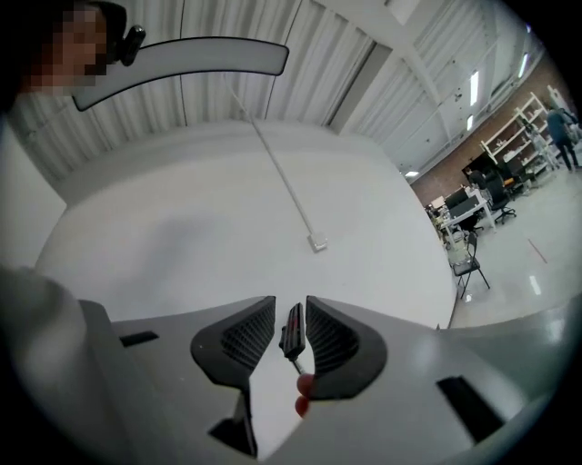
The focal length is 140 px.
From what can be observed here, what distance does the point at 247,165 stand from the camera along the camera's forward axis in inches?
31.83

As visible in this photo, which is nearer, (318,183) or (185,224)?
(185,224)

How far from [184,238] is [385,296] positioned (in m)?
1.161

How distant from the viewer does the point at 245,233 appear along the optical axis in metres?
0.635

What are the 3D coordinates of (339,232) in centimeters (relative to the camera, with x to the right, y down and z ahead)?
(28.7, 0.8, 80.4)

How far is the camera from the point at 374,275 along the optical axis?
761mm

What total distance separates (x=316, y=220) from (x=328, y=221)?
0.271 feet

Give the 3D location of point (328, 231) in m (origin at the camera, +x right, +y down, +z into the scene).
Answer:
(0.213, -0.003, 0.784)

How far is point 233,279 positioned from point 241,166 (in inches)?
26.34

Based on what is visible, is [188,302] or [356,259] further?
[356,259]

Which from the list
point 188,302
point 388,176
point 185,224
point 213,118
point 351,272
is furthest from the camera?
point 388,176

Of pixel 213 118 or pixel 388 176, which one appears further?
pixel 388 176

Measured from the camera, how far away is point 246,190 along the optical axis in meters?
0.733

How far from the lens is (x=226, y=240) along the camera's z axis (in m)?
0.595

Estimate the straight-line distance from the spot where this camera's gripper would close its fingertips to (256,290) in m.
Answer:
0.507

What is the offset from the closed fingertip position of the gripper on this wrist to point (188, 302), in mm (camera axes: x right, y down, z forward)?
(-408, 234, 332)

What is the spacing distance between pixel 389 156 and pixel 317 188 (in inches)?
119.20

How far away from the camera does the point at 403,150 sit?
2458mm

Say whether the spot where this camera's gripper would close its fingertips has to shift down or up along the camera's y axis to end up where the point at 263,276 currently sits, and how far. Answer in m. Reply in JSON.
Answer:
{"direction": "down", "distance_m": 0.146}

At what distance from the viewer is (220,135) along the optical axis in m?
0.866

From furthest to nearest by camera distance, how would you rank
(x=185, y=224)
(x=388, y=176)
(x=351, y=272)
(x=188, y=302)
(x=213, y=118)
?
(x=388, y=176)
(x=213, y=118)
(x=351, y=272)
(x=185, y=224)
(x=188, y=302)

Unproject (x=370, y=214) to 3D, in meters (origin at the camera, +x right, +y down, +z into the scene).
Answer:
(0.607, -0.130, 0.975)

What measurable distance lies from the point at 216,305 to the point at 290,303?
31.1cm

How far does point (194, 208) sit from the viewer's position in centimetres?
60.0

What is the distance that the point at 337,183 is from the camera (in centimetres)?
99.8

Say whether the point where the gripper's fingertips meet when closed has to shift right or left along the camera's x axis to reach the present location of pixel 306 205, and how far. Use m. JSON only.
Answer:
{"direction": "right", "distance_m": 0.090}

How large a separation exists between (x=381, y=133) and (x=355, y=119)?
0.908m
